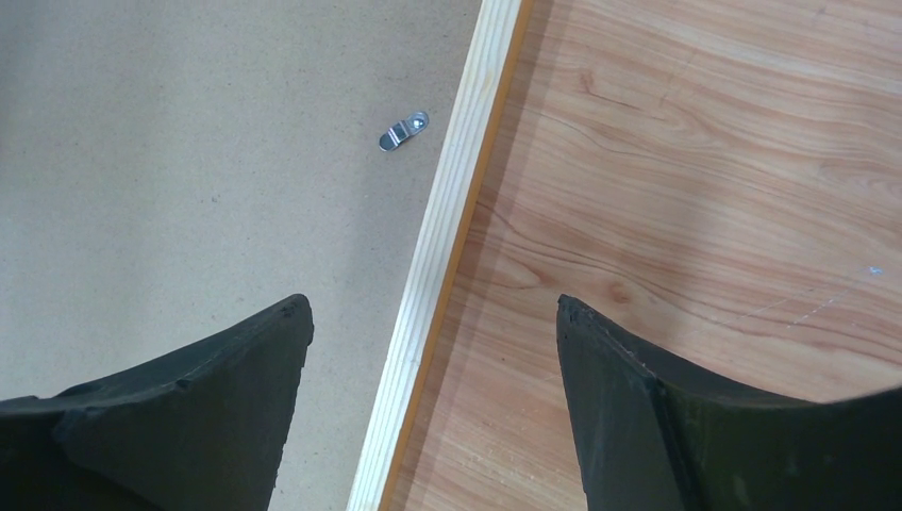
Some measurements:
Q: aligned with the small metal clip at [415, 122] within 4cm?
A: Yes
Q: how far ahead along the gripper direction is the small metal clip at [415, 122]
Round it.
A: 3in
